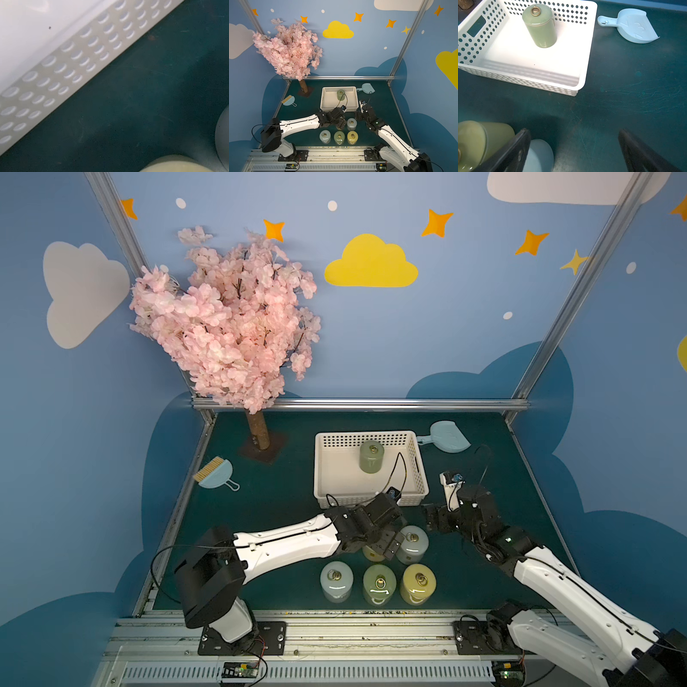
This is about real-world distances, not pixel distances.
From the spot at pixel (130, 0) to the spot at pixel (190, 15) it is 9.0 centimeters.
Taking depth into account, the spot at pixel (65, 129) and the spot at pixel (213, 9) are 18.1 centimeters apart.
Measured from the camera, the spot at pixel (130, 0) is 14.4 centimeters away.
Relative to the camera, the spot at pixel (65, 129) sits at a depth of 21.6 centimeters.
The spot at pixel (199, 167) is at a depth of 10.0 centimeters.
